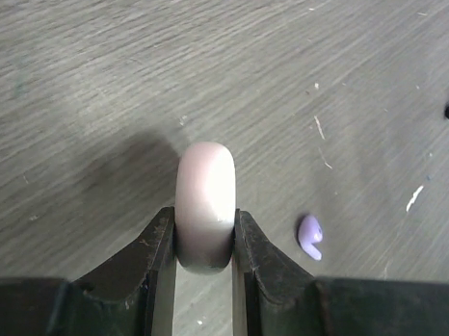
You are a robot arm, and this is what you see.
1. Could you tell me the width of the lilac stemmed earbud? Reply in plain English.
1.4 cm, roughly.
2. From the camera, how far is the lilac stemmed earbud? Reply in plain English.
I'd say 22.4 cm.
